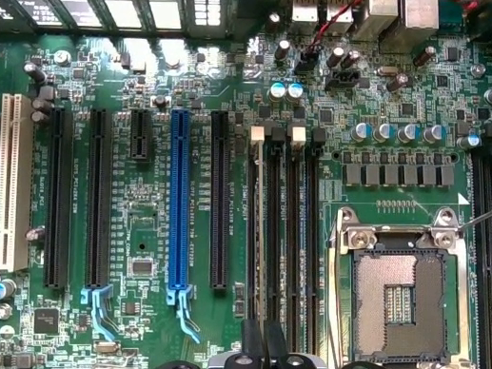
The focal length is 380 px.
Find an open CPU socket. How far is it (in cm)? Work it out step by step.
Position in the image: (400, 302)
Edges: (327, 297), (467, 297)
Apparent size = 467 - 327 = 140 px
True size ≈ 7.7 cm
Depth = focal length × true size / apparent size = 380 × 7.7 / 140 = 20.9 cm
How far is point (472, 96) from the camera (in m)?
0.21
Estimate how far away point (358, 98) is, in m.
0.21
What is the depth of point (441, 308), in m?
0.20
